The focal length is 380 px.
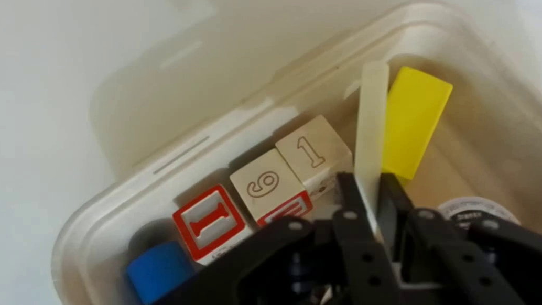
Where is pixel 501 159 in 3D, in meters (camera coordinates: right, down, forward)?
(0.123, 0.003, 0.199)

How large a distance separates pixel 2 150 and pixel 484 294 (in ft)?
0.94

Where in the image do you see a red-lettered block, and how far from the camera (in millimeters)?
(212, 225), 189 millimeters

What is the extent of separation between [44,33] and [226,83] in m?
0.14

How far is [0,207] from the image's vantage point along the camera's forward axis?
249mm

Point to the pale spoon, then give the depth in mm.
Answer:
[372, 122], 159 mm

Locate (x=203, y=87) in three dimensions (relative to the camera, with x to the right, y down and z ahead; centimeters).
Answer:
(-4.5, -4.3, 25.9)

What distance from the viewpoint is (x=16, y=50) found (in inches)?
11.15

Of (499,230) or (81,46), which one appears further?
(81,46)

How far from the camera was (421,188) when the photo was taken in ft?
0.72

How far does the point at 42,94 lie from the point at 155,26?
0.09 meters

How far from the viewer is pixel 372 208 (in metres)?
0.16

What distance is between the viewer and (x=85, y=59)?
0.28 m

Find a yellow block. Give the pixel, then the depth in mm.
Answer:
[416,121], 188 mm

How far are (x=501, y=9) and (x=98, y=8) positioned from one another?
0.28 meters

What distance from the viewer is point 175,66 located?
26.6 centimetres

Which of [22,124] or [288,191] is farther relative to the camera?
[22,124]

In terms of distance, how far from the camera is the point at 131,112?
25.9 centimetres

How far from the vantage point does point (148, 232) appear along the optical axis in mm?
199
